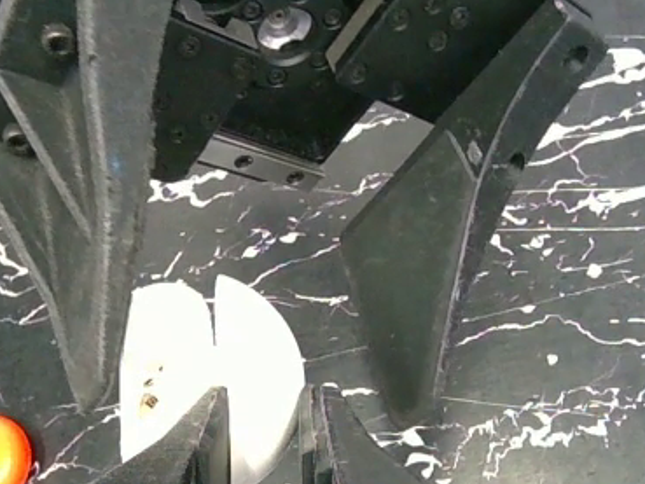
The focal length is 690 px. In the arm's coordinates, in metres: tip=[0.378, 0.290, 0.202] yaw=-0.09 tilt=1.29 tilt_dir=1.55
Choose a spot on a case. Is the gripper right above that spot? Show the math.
Case: pixel (184, 387)
Spot straight below the gripper: (268, 398)
Error right in the picture: about -0.018 m
Error up in the picture: about 0.002 m
Picture right, in the arm's axes = (cos(yaw), sin(yaw)) = (cos(-0.09), sin(-0.09)) = (0.996, -0.090)
Picture up, in the arm's axes = (-sin(yaw), cos(yaw)) = (0.090, 0.996)
Move = error right * picture right + error up * picture up = -0.018 * (0.996, -0.090) + 0.002 * (0.090, 0.996) = (-0.018, 0.004) m
Target = tip + move = (0.378, 0.290) + (-0.018, 0.004) = (0.360, 0.294) m
Length of the move = sqrt((-0.018)^2 + 0.004^2) = 0.018 m
Lined up (within 0.02 m)? 0.018 < 0.02, so yes
